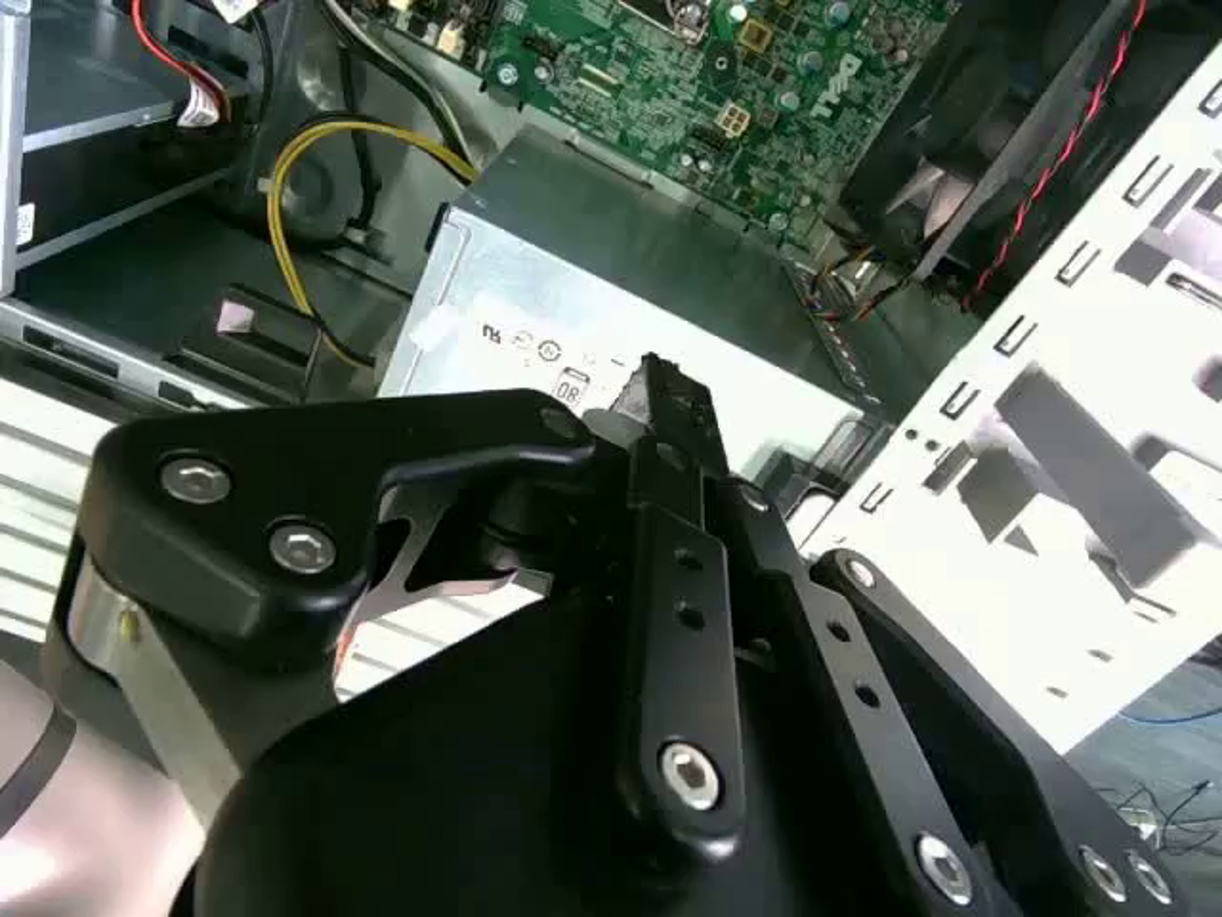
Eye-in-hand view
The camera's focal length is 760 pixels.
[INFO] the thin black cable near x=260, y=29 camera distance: 0.274 m
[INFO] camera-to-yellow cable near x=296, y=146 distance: 0.277 m
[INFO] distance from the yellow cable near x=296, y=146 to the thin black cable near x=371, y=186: 0.069 m
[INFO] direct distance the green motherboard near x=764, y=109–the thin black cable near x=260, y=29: 0.195 m
